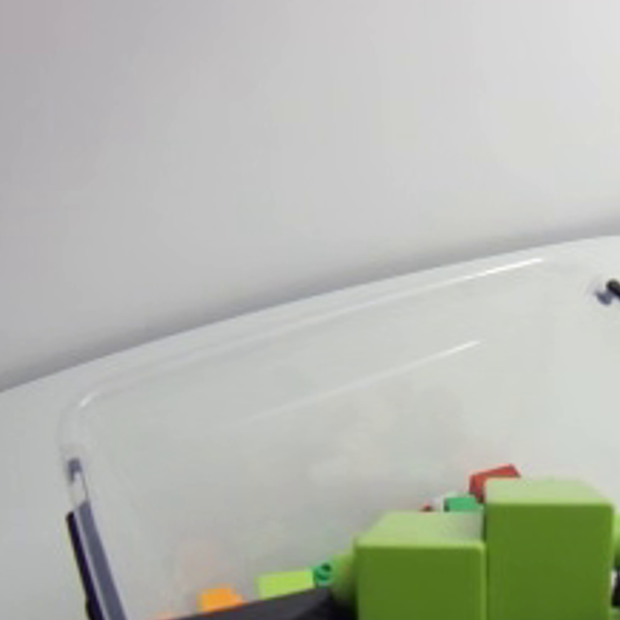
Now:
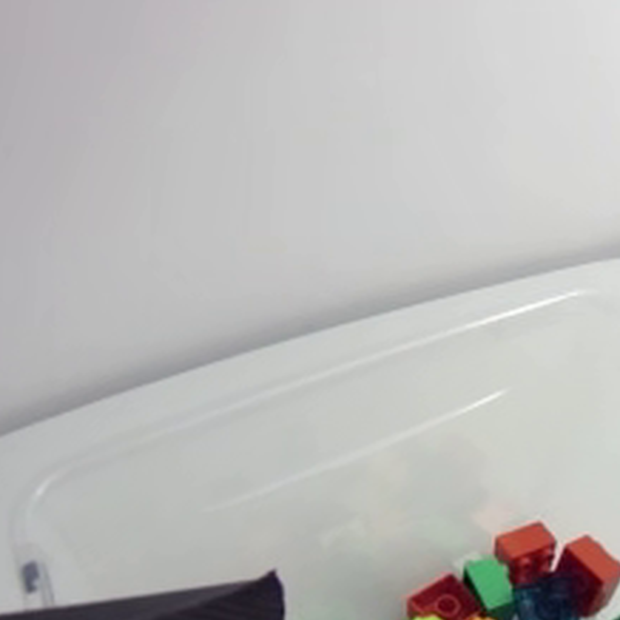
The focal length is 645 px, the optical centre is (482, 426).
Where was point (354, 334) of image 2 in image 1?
[354, 299]
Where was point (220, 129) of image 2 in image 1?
[237, 110]
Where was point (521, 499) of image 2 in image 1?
[495, 442]
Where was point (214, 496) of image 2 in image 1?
[225, 417]
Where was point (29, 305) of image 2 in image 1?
[59, 264]
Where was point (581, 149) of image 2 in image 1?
[571, 134]
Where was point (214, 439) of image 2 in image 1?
[228, 368]
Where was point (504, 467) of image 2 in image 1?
[477, 411]
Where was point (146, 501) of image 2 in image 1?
[169, 418]
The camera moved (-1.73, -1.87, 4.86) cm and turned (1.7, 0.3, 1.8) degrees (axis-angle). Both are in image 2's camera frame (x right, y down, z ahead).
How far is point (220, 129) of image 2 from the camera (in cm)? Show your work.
Same point in image 1: (237, 110)
Lens distortion: too large to triangulate
Estimated depth ≈ 39.6 cm
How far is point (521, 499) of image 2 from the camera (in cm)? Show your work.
Same point in image 1: (495, 442)
Lens distortion: small
With the camera's turn undone = (495, 442) rotated by (-1.7, -0.3, -1.8) degrees = (492, 461)
Parallax in y = 461 - 499 = -38 px
Pixels from centre = 461 - 426 = 35 px
Depth = (focal length * move down - pixels from centre * move ahead) / parallax = (645 * (-1.87) - 35 * 4.86) / (-38) = (-1206.15 - 170.1) / (-38) = -1376.25 / (-38) = 36.2 cm
